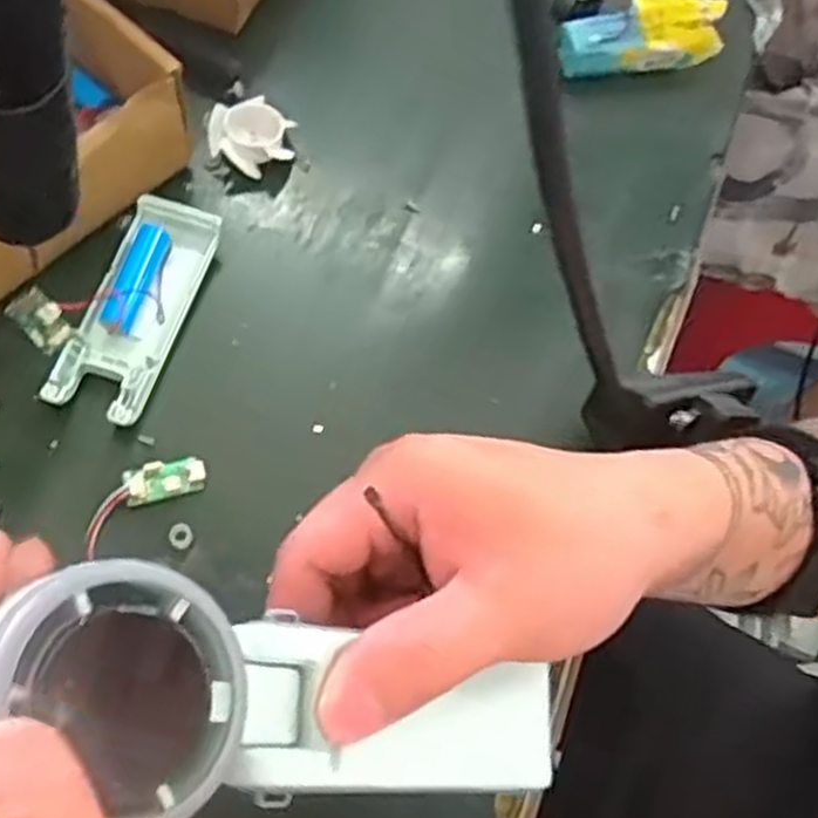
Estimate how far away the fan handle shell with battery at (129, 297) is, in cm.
38.4
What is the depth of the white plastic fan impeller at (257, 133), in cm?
42.5
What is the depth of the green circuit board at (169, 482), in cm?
35.9
